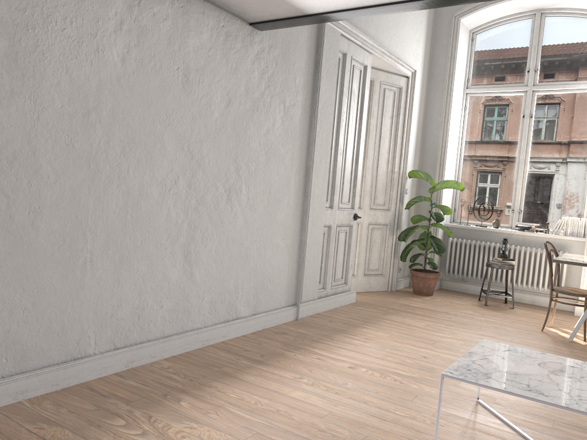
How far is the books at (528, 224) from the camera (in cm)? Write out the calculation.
Edges: (516, 224), (540, 224)
Physical span: about 32.2 cm
Span in pixels = 540 - 516 = 24 px
Focal length: about 510 px
Distance from the camera = focal length * physical span / span in pixels = 510 * 32.2 / 24 = 684.2 cm
